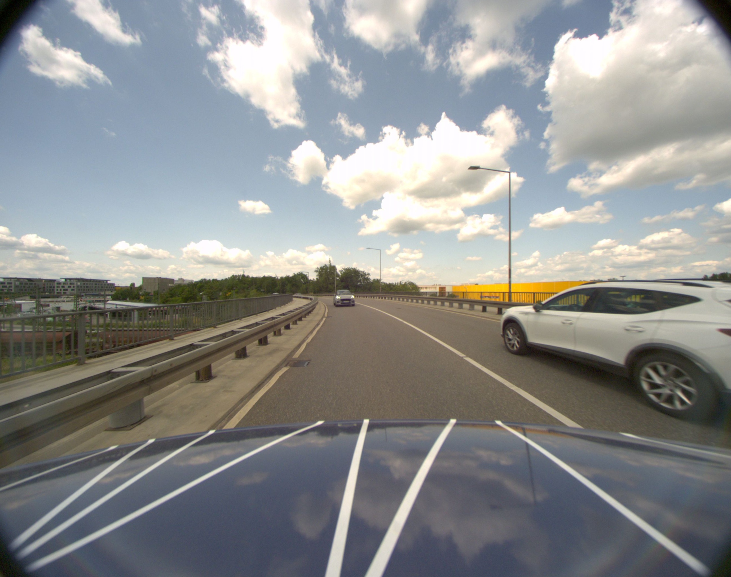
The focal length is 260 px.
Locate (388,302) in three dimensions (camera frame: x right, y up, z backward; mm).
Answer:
(2464, -1223, -29431)

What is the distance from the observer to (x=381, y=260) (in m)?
45.3

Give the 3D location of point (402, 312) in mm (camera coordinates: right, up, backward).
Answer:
(2350, -1383, -16908)

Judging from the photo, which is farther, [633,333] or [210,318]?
[210,318]

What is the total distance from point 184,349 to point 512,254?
660 inches

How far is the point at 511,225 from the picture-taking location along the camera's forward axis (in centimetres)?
1575

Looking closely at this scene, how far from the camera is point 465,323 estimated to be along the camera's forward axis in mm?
11504

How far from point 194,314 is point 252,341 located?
4274 mm

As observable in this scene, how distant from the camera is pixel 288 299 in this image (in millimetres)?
25455

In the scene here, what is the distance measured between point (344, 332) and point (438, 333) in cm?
361

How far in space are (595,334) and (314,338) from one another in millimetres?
7288

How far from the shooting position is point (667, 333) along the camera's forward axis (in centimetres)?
323

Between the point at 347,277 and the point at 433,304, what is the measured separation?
53.0 m

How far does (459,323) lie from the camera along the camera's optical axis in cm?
1117

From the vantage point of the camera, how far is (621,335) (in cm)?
329

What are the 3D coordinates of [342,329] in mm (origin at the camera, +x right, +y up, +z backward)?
(-1038, -1612, -10846)

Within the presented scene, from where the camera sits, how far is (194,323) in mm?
8288

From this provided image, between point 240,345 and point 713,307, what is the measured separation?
6340mm

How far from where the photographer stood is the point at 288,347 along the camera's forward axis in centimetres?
727

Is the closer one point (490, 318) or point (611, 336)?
point (611, 336)

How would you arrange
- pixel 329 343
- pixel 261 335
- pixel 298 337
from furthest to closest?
pixel 298 337 > pixel 329 343 > pixel 261 335

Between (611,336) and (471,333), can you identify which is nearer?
(611,336)

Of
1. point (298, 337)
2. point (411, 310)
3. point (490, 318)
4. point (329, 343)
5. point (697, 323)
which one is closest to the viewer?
point (697, 323)
